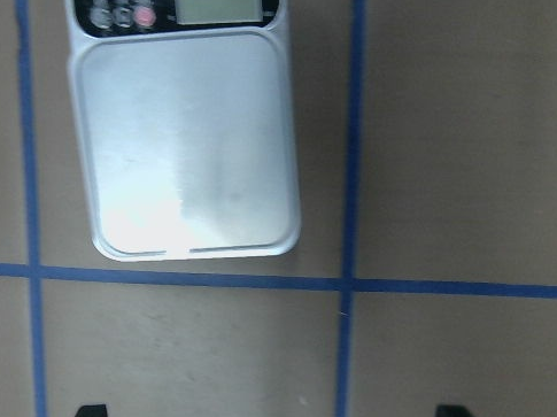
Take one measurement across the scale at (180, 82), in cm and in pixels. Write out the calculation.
Physical span ≈ 14.4 cm
Edge pixels: (75, 118), (290, 105)
Span in pixels = √((290 - 75)² + (118 - 105)²) = 215 px
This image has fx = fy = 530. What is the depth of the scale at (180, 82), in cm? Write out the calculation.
Depth = focal length · physical span / span in pixels = 530 · 14.4 / 215 = 35.5 cm
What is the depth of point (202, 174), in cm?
36.1
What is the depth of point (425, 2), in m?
0.38
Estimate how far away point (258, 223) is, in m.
0.37
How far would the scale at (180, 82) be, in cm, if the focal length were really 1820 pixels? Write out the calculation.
Depth = focal length · physical span / span in pixels = 1820 · 14.4 / 215 = 121.9 cm
